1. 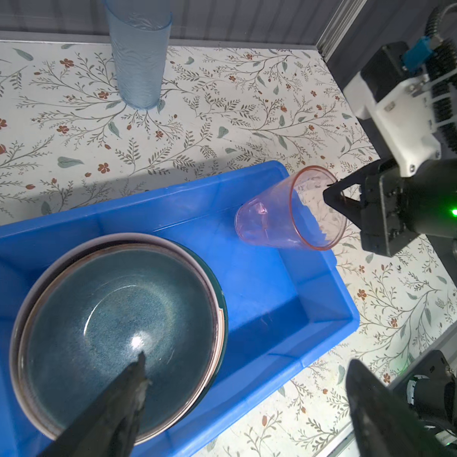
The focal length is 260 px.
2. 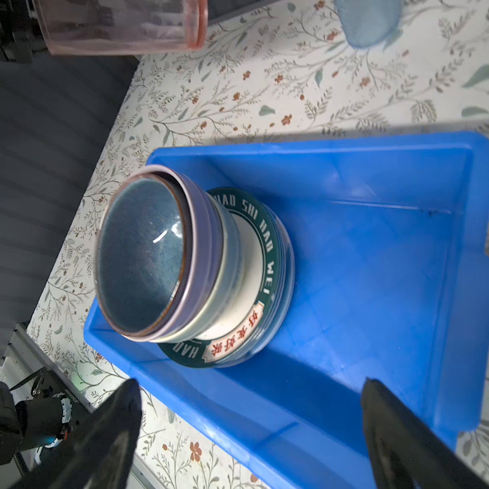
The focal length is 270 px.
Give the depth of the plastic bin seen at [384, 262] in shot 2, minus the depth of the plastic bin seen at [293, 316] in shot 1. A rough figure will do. -14 centimeters
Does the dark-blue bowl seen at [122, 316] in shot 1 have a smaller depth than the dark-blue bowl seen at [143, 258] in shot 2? yes
